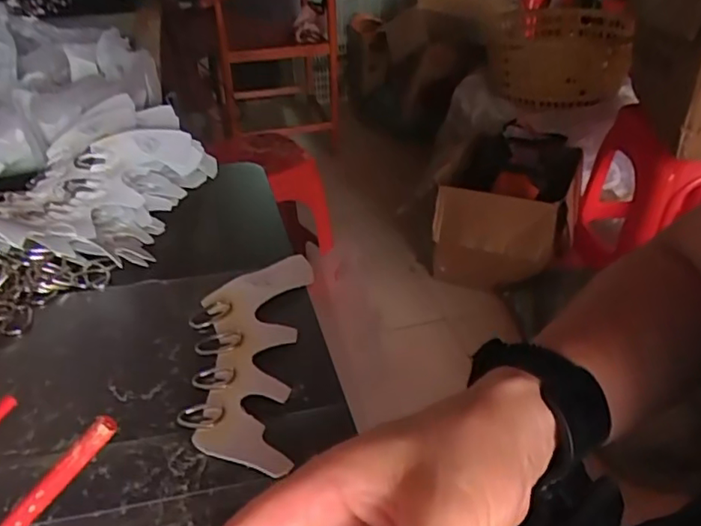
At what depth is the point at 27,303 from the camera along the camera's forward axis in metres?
0.459

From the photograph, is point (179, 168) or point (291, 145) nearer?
point (179, 168)

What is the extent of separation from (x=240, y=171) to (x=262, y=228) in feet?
0.238

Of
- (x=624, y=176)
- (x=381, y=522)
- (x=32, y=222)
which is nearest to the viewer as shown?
(x=381, y=522)

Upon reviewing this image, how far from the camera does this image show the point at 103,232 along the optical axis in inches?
19.98

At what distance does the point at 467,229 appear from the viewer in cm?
153.9

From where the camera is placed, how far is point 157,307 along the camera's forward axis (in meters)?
0.452

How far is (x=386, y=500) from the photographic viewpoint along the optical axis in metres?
0.193

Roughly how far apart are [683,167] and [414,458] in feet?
4.860

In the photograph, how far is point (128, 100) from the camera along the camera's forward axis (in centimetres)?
60.6

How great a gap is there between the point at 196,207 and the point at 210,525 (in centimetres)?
37.8

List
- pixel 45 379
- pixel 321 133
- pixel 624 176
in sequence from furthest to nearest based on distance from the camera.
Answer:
pixel 321 133 > pixel 624 176 > pixel 45 379

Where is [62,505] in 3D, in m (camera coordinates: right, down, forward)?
(-0.153, 0.129, 0.310)

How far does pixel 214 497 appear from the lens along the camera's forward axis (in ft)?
1.034

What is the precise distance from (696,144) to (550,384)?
4.271 feet

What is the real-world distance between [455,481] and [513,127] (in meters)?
1.796

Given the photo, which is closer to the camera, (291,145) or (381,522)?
(381,522)

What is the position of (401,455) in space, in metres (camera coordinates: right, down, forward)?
(0.017, 0.065, 0.196)

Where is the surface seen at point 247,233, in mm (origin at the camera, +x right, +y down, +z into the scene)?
(-113, -32, 642)

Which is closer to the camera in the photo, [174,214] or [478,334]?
[174,214]

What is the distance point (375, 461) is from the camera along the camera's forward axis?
19.8 cm

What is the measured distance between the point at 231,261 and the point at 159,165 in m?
0.119

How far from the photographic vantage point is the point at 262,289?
0.461 m
